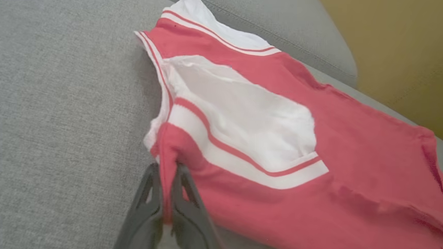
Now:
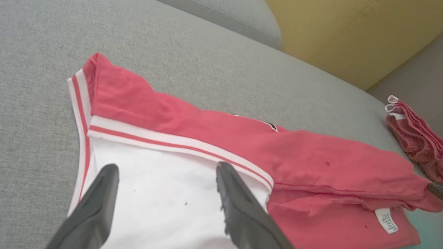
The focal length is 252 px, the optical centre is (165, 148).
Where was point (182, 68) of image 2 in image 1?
hidden
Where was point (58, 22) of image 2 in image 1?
[134, 51]
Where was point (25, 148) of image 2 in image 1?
[85, 221]
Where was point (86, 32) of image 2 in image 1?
hidden
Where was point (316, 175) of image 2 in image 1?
moved
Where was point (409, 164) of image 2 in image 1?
out of view
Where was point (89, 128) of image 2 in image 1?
moved
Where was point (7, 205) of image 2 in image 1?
out of view
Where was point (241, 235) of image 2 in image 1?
on the gripper
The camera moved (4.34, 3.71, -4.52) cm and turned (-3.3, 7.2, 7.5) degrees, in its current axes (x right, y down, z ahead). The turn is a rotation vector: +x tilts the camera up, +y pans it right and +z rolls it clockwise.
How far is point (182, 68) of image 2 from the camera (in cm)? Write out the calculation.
Match in image 1: hidden, so can't triangulate
Depth: about 29.3 cm
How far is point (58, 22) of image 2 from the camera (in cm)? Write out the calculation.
Match in image 1: (134, 51)
Lens distortion: small
Without the rotation = (134, 51) rotated by (3.3, -7.2, -7.5) degrees = (86, 38)
Parallax in x = 86 - 58 = 28 px
Pixels from centre = 86 - 165 = -79 px
Depth = (focal length * move right - pixels from centre * move ahead) / parallax = (252 * 4.34 - (-79) * (-4.52)) / 28 = (1093.68 - 357.08) / 28 = 736.6 / 28 = 26.3 cm
